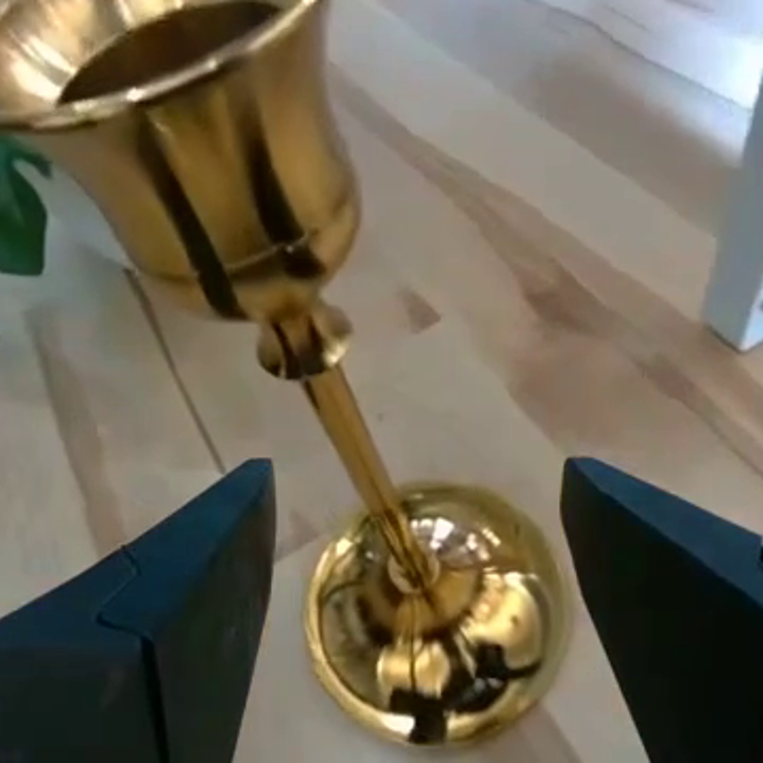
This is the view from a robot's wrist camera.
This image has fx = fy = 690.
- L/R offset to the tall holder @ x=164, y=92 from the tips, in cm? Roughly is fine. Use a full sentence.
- The lateral offset of the tall holder @ x=164, y=92 from the gripper fingertips is 3 centimetres left.
